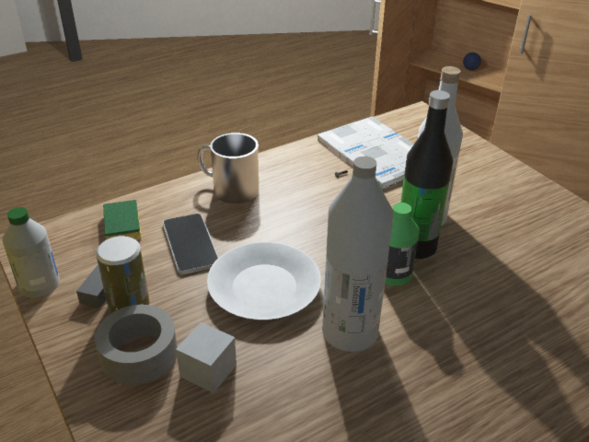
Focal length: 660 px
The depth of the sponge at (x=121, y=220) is 121 centimetres.
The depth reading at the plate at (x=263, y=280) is 112 centimetres.
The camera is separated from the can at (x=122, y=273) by 99 centimetres.
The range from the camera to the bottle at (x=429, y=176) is 106 centimetres.
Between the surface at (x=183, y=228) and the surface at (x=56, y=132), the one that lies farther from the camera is the surface at (x=56, y=132).
